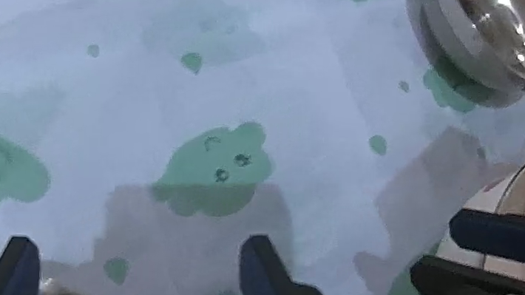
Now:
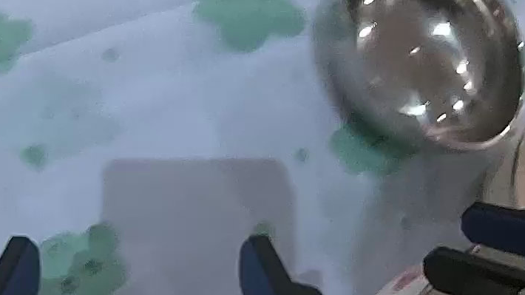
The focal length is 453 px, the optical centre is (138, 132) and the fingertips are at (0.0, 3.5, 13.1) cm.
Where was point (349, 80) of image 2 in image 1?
[441, 27]
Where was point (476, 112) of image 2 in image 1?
out of view
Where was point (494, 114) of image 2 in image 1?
out of view
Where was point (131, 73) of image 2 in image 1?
[275, 3]
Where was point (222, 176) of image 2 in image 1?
[346, 94]
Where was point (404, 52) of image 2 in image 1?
[479, 16]
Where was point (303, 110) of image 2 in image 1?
[403, 51]
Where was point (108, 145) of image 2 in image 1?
[256, 58]
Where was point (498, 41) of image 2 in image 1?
out of view
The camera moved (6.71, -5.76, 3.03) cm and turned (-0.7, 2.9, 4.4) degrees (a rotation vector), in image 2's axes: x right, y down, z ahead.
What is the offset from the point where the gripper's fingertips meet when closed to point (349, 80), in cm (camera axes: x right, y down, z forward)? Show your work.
Same point in image 1: (441, 27)
Lens distortion: too large to triangulate
Depth by eye ~ 20.5 cm
Right of the camera ~ 10.4 cm
Down from the camera ~ -2.6 cm
Offset = (right, down, depth) - fingertips = (10.4, -2.6, 20.5) - (0.0, 3.5, 13.1) = (10.4, -6.1, 7.4) cm
If I closed now, would that point be between the fingertips? no
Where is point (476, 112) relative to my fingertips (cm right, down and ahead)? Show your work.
Same point in image 1: out of view, so can't triangulate
Depth by eye ~ 19.6 cm
Right of the camera ~ 18.4 cm
Down from the camera ~ -1.1 cm
Offset = (right, down, depth) - fingertips = (18.4, -1.1, 19.6) - (0.0, 3.5, 13.1) = (18.4, -4.6, 6.5) cm
If I closed now, would that point be between the fingertips? no
